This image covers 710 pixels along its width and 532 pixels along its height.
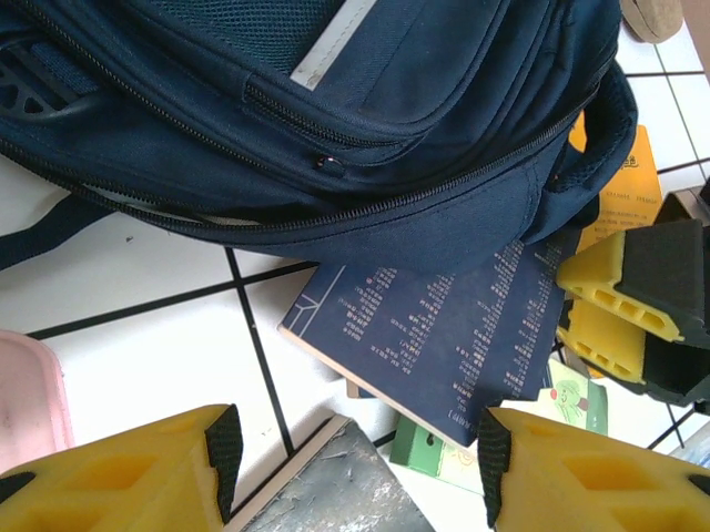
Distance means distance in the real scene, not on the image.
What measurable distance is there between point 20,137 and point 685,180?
0.534 meters

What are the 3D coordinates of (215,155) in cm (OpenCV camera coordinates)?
(-5.1, -4.2, 16.4)

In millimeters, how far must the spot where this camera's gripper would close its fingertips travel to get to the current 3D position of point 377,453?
129

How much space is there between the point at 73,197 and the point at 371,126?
12.7 cm

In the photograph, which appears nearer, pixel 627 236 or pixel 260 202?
pixel 260 202

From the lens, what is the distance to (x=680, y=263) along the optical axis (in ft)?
0.682

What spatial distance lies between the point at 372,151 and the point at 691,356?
210 millimetres

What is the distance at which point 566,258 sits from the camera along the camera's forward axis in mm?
271

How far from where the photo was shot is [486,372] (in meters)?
0.218

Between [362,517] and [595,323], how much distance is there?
0.182 meters

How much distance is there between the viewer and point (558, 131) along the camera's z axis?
0.647ft

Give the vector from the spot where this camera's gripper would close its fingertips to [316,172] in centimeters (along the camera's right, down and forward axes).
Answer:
(-1.5, -7.1, 7.4)

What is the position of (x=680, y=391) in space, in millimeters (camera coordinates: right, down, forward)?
(183, 69, 242)

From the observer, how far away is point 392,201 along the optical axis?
171 millimetres

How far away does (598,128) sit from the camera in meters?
0.226

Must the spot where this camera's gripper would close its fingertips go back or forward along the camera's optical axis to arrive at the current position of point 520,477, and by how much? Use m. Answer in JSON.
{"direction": "back", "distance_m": 0.020}

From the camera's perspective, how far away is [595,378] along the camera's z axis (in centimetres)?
30.0

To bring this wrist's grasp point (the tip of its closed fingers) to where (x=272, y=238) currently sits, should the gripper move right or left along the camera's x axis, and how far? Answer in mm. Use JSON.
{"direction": "left", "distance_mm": 32}

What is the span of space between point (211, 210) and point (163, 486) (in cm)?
12.8

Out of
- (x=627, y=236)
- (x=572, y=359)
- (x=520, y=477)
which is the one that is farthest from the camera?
(x=572, y=359)

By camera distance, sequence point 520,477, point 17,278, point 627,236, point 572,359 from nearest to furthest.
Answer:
point 520,477, point 17,278, point 627,236, point 572,359

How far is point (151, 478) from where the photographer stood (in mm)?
63

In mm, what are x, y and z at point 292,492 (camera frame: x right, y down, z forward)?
(-26, 96, 187)

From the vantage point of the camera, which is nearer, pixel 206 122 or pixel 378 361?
pixel 206 122

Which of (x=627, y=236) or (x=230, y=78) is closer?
(x=230, y=78)

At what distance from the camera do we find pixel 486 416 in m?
0.090

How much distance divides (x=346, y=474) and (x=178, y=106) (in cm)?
16.9
